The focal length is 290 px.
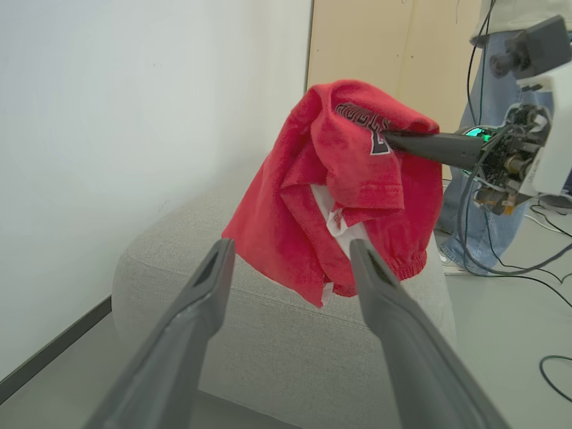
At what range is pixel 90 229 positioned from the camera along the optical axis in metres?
0.676

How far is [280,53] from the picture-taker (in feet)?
4.624

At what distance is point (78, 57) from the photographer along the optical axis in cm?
59.3

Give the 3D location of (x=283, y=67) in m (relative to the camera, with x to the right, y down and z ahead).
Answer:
(-0.012, -0.731, 1.457)

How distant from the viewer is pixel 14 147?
20.46 inches

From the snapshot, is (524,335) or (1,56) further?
(524,335)

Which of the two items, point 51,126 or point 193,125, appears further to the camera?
point 193,125

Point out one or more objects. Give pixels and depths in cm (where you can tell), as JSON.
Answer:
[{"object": "seat cushion", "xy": [274, 333], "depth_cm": 39.9}, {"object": "garment", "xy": [334, 197]}]

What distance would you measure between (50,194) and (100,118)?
0.198 metres

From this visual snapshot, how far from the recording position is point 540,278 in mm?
938

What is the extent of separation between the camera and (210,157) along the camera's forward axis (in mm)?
1045

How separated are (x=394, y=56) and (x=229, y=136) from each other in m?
1.099

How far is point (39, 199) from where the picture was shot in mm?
568

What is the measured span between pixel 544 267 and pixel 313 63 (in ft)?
5.031

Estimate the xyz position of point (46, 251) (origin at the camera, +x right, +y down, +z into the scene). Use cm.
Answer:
(-48.9, 7.6, 59.4)

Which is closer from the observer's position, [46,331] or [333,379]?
[333,379]

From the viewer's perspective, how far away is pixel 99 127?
659 mm

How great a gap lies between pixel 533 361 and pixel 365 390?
59.3 centimetres
